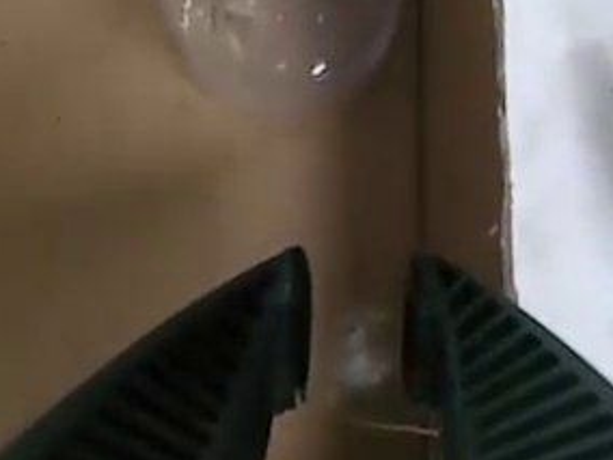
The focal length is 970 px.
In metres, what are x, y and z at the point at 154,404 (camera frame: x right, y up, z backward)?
(-0.016, -0.018, -0.106)

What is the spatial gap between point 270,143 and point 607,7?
7.5 cm

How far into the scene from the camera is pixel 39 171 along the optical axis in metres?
0.187

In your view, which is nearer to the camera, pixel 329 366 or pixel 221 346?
pixel 221 346

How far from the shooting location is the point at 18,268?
0.185 metres

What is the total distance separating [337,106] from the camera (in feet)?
0.618

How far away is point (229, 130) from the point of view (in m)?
0.188

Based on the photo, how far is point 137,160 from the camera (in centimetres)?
18.7

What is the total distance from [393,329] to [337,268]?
1.5 cm

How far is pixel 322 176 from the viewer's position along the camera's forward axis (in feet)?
0.614

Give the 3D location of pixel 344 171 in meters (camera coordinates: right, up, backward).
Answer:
(0.007, 0.011, -0.187)

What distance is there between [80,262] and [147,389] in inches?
3.18

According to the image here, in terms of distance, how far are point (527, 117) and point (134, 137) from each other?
0.252 feet

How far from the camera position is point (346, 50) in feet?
0.547

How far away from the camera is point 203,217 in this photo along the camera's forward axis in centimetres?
18.6

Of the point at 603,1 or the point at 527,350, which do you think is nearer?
the point at 527,350

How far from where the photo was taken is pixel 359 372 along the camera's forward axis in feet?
0.602

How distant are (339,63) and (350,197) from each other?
28 mm

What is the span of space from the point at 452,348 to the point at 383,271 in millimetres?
70

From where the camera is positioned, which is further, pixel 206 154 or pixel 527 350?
pixel 206 154

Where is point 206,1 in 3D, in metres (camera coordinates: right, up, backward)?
(-0.016, 0.035, -0.150)
